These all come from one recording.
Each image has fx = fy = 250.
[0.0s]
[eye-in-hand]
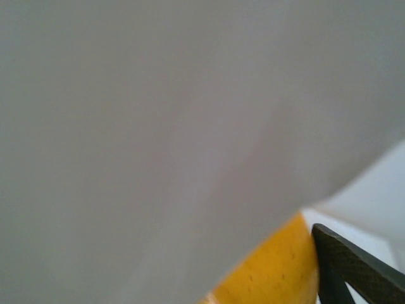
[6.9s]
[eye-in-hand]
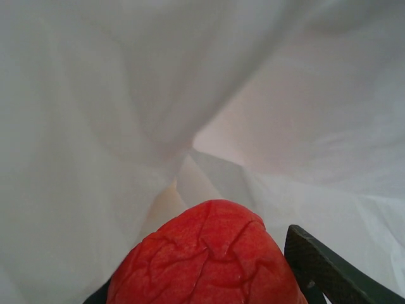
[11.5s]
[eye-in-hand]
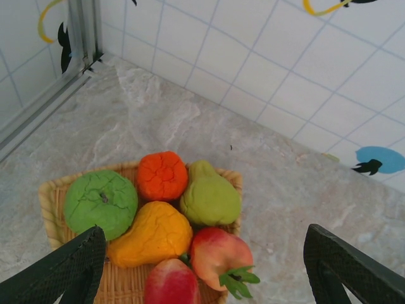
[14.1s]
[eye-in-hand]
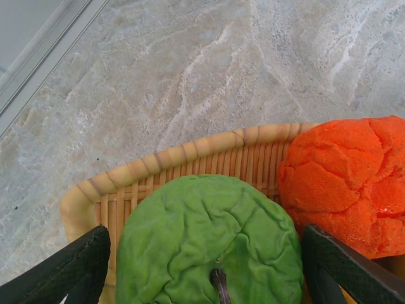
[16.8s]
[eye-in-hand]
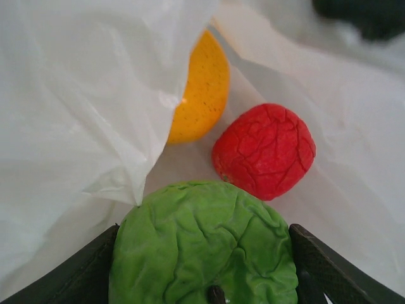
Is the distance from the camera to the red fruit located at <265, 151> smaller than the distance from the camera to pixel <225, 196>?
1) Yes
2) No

2)

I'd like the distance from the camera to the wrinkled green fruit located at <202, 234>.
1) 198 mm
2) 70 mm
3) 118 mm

2)

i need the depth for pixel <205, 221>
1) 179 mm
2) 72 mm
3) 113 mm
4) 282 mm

2)

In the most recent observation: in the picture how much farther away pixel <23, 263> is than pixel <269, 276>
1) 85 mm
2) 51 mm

2)

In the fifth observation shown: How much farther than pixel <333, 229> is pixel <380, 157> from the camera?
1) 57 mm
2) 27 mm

1)

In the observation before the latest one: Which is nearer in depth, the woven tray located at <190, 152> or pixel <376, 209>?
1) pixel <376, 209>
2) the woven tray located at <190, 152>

1)

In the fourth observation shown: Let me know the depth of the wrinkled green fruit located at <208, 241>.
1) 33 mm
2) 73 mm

2)

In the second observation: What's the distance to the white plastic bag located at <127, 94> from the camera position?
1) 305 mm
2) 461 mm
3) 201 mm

3)

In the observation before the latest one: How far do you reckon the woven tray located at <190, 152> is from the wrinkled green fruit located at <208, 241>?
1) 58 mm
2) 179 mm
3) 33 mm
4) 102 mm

1)

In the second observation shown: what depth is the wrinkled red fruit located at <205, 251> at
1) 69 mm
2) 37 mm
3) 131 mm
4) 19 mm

1)

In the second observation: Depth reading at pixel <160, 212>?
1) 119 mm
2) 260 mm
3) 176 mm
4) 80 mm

3)

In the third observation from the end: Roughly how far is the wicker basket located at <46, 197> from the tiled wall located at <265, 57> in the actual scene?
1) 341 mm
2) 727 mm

1)

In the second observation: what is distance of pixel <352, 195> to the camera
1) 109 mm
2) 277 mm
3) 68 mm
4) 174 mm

2)

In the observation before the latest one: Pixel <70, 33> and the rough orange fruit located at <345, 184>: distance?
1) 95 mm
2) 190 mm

2)

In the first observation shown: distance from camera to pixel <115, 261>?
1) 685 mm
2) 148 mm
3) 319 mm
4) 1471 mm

2)

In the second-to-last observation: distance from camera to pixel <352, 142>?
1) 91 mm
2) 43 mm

1)

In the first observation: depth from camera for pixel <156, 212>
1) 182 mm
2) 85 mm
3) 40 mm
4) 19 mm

1)

